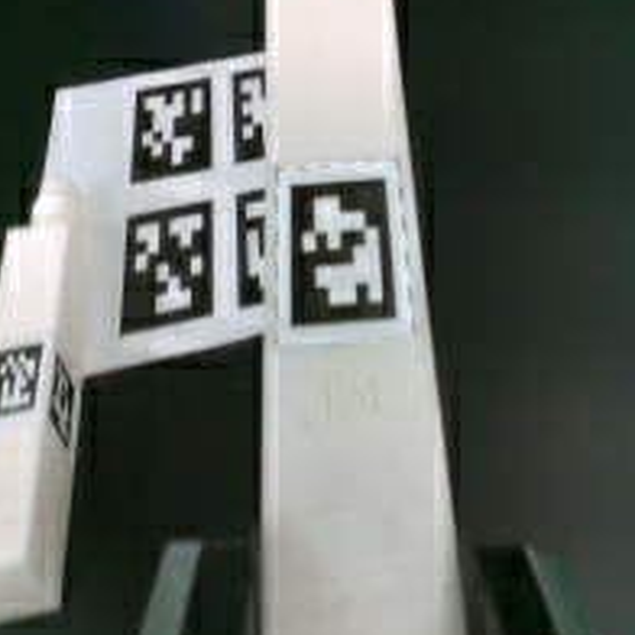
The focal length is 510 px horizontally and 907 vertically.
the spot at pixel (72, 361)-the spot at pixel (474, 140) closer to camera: spot at pixel (72, 361)
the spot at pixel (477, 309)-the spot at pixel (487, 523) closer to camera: spot at pixel (487, 523)
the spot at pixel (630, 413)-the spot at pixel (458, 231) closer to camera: spot at pixel (630, 413)
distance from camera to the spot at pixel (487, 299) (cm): 26.7
